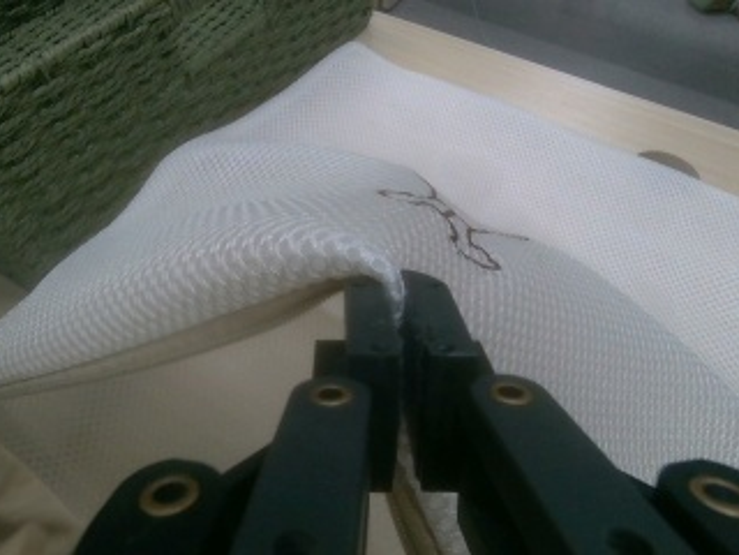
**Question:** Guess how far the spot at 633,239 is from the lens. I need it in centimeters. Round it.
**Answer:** 32 cm

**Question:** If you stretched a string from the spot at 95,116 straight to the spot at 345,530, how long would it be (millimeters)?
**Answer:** 271 mm

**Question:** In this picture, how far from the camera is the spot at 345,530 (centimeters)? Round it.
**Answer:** 5 cm

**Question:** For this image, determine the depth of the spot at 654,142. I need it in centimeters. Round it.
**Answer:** 39 cm

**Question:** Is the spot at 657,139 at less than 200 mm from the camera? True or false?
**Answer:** false

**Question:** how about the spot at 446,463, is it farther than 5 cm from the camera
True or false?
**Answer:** true

